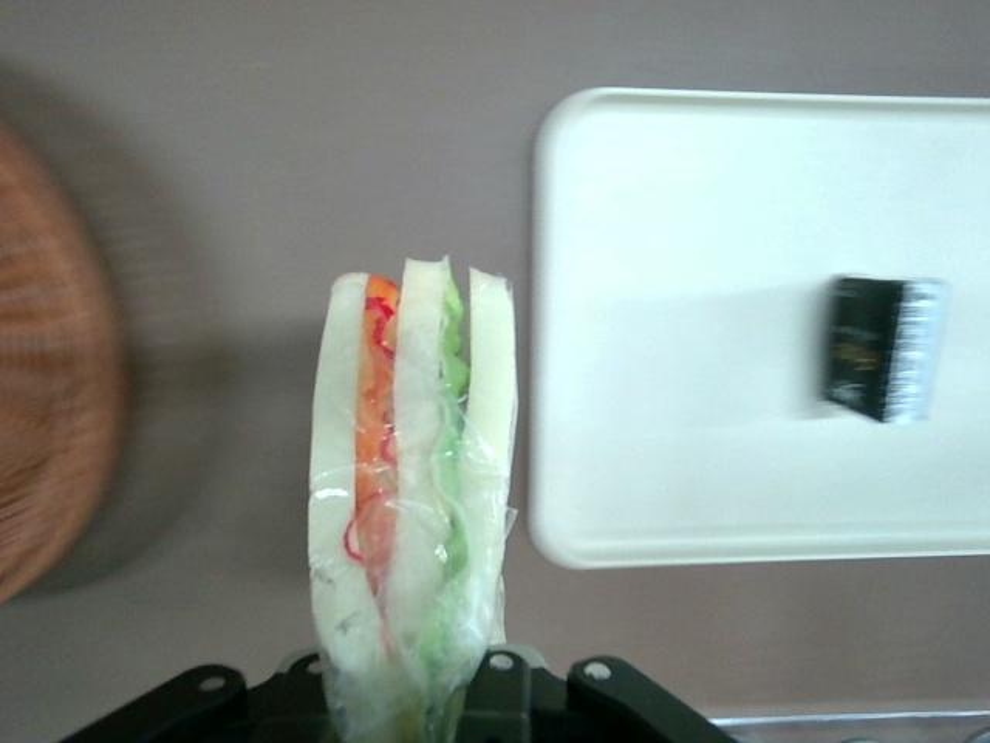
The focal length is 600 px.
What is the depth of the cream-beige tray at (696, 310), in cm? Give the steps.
Real size ~ 27.0 cm
Edge pixels: (759, 95), (759, 561)
Apparent size = 561 - 95 = 466 px
Distance = focal length * real size / apparent size = 600 * 27.0 / 466 = 34.8 cm
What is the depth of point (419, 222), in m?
0.322
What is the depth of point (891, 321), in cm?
28.7
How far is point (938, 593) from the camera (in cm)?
38.3
